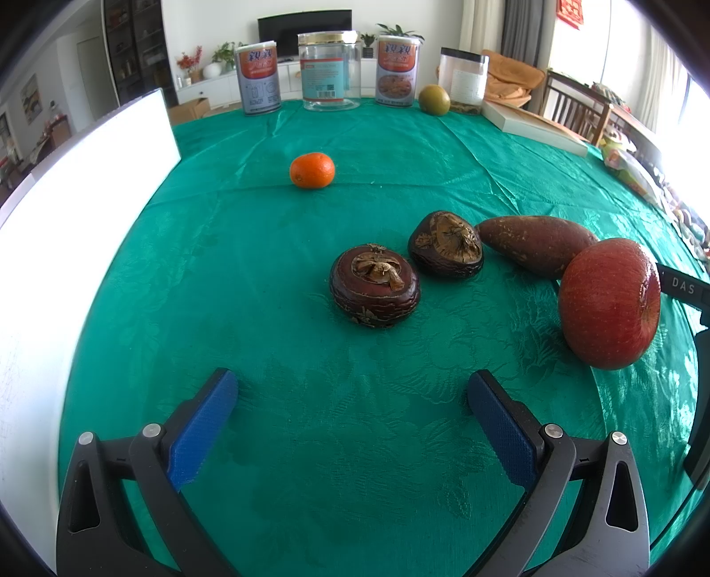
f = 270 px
Depth to the point at (387, 249), please. In centimetres, please. Answer in a sentence.
Answer:
From the viewpoint of this photo, the point at (387, 249) is 13.0 cm away.
Is the point at (324, 102) nearer to the camera than the point at (450, 251), or the other way round? Answer in a sentence.
Answer:
Of the point at (450, 251) and the point at (324, 102), the shallower in depth is the point at (450, 251).
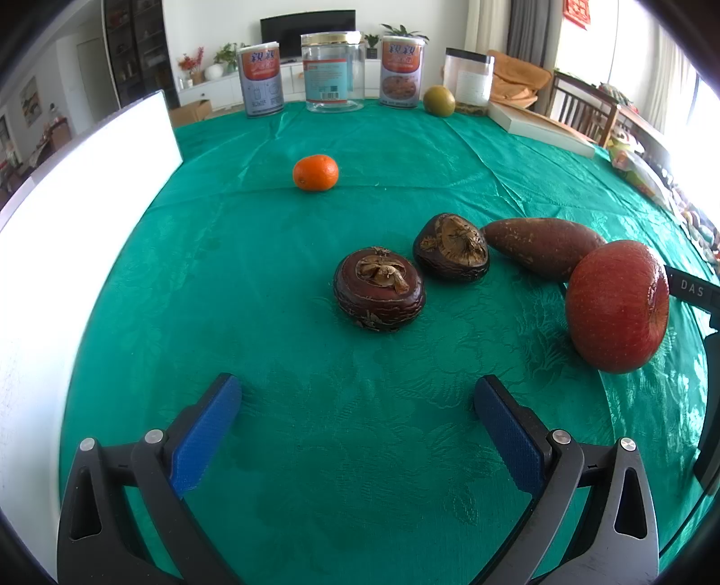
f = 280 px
Depth to the point at (492, 196), please. In centimetres, please. Answer in a sentence.
Answer:
From the viewpoint of this photo, the point at (492, 196) is 20.2 cm away.
Is the point at (484, 85) nearer to the camera than the point at (258, 230), or the other way round? Answer in a sentence.
Answer:
Of the point at (258, 230) and the point at (484, 85), the shallower in depth is the point at (258, 230).
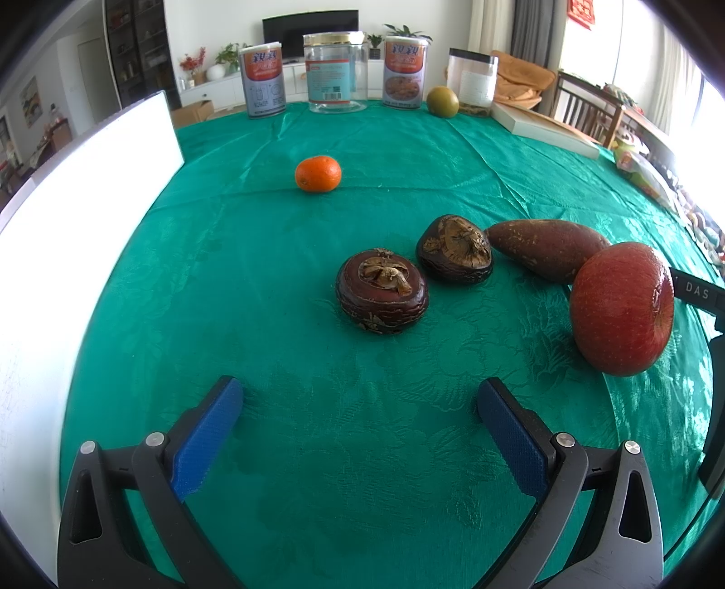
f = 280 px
Depth to the point at (524, 312), please. In centimetres, please. Answer in a sentence.
Answer:
From the viewpoint of this photo, the point at (524, 312) is 13.5 cm away.
Is the point at (379, 69) nearer to the camera than the point at (548, 345), or the other way round? Answer in a sentence.
Answer:
Of the point at (548, 345) and the point at (379, 69), the shallower in depth is the point at (548, 345).
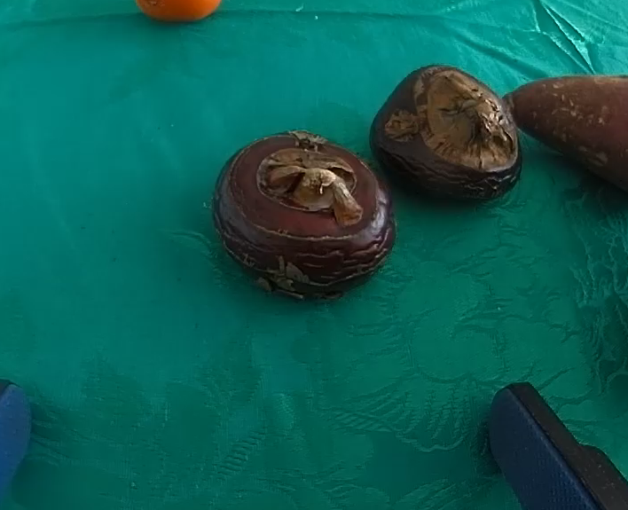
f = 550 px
Depth to the point at (46, 388), please. In centimetres, please. Answer in a sentence.
Answer:
From the viewpoint of this photo, the point at (46, 388) is 11.0 cm away.
Is the point at (407, 291) nearer to the camera than the point at (618, 196), or the other way round? Answer in a sentence.
Answer:
Of the point at (618, 196) and the point at (407, 291), the shallower in depth is the point at (407, 291).
